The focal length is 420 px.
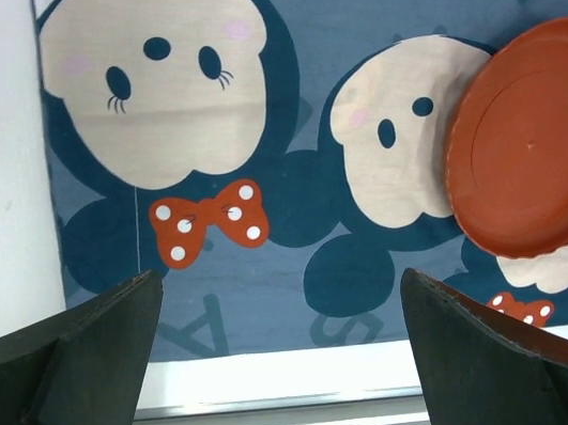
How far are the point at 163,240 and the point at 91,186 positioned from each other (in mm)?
57

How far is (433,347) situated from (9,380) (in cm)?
10.2

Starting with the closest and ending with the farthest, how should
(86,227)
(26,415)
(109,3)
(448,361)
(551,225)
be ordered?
(26,415) < (448,361) < (109,3) < (86,227) < (551,225)

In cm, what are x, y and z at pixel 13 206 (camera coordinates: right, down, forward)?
(-16.8, -0.4, 25.4)

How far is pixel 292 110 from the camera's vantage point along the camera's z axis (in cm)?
27.4

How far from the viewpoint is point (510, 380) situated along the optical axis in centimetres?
7.7

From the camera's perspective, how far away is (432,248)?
1.081 feet

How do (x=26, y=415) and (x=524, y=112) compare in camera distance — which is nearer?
(x=26, y=415)

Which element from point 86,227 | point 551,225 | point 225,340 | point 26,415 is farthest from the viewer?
point 551,225

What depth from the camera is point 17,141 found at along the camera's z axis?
0.245 meters

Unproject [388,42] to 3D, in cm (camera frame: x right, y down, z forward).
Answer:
(6.8, -11.1, 27.6)

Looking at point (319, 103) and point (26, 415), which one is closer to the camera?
point (26, 415)

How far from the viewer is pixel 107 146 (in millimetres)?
255

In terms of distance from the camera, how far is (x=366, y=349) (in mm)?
347

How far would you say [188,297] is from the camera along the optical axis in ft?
0.966

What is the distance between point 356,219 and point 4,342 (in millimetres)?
251

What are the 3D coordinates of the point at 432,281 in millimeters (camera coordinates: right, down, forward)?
(46, 21, 128)

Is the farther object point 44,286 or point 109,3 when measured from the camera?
point 44,286

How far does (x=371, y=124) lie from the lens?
0.948 feet

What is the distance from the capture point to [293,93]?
0.890 ft

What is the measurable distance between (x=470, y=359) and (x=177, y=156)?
0.216 m

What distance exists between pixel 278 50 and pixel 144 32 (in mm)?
80
